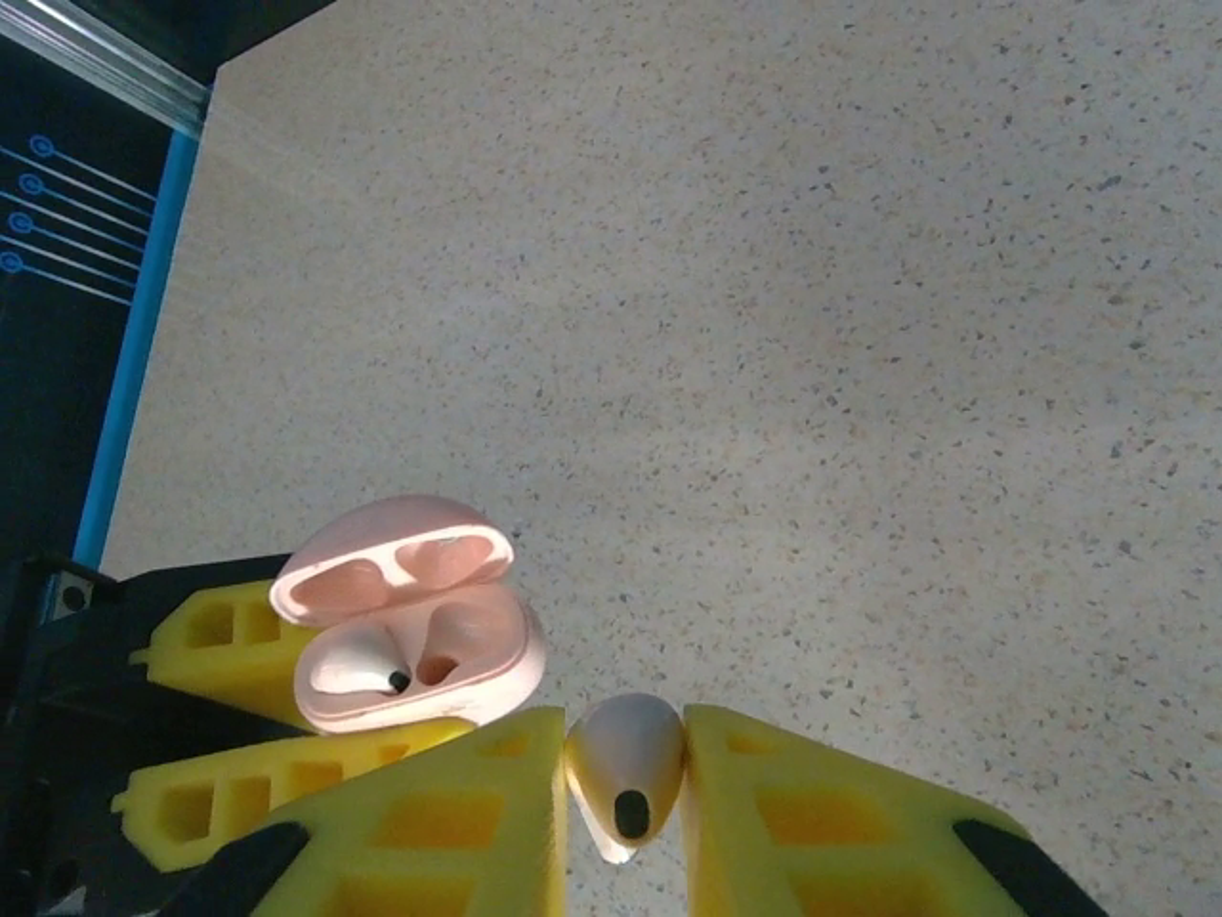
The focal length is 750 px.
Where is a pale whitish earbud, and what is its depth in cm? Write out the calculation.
Location: (363, 660)
Endpoints: (322, 658), (402, 660)
Size in the image = √((402 - 322)² + (660 - 658)²) = 80 px
True size ≈ 1.5 cm
Depth = focal length · true size / size in the image = 750 · 1.5 / 80 = 14.1 cm
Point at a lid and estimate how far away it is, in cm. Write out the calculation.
Location: (392, 553)
Endpoints: (273, 585), (491, 525)
Size in the image = √((491 - 273)² + (585 - 525)²) = 226 px
True size ≈ 4.3 cm
Depth = focal length · true size / size in the image = 750 · 4.3 / 226 = 14.3 cm
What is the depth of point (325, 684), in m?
0.141
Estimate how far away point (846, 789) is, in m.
0.070
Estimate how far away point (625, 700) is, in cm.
8.5
